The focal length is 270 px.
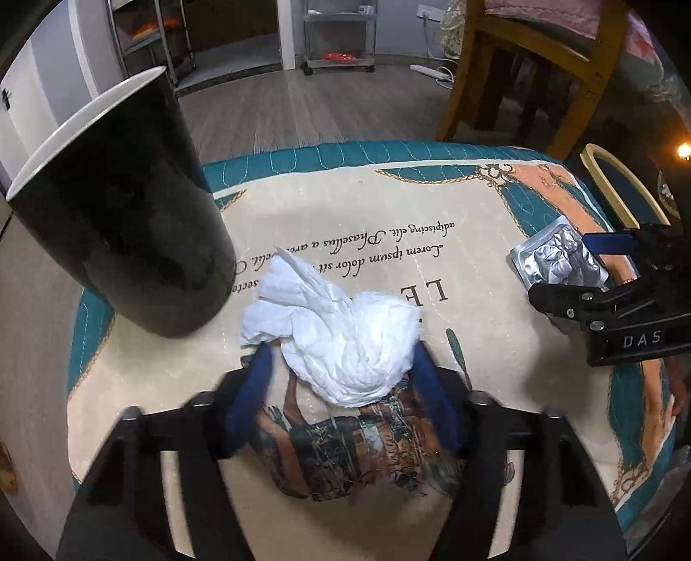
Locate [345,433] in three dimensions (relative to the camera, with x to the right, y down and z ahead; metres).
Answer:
(0.001, 0.066, 0.103)

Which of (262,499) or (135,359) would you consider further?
(135,359)

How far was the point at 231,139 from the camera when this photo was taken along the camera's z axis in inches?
25.46

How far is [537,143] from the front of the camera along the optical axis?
71.9cm

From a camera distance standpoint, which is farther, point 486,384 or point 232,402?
point 486,384

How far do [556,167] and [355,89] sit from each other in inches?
35.82

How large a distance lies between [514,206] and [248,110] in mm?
927

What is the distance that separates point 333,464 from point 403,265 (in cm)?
10.9

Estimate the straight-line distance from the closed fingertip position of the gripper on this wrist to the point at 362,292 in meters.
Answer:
0.032

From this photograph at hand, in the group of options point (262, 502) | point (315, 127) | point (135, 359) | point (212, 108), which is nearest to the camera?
point (262, 502)

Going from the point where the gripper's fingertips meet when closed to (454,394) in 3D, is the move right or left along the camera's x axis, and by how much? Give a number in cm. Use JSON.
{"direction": "right", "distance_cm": 3.8}

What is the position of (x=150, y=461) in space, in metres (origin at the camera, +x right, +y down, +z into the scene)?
(-0.058, 0.054, 0.050)

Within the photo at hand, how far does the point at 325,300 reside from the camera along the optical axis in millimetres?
126

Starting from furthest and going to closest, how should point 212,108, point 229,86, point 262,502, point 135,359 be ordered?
point 229,86
point 212,108
point 135,359
point 262,502

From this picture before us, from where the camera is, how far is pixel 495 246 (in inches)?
6.20

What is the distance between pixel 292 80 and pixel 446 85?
2.416ft

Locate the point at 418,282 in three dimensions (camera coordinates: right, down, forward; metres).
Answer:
(0.042, 0.000, 0.143)

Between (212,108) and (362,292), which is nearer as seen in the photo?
(362,292)

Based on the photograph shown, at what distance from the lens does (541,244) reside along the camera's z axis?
0.152 meters

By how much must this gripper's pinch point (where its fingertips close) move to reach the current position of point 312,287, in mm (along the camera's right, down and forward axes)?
(-15, -33, 0)

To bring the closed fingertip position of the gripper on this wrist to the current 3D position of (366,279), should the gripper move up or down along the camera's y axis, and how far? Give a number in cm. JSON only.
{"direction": "up", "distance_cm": 3.6}

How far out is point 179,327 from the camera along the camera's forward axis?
116 millimetres

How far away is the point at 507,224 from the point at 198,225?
196 millimetres

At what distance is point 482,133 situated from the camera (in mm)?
696

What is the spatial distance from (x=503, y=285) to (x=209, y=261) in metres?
0.165

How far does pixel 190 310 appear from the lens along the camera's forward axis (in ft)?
0.371

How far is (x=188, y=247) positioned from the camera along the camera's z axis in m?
0.095
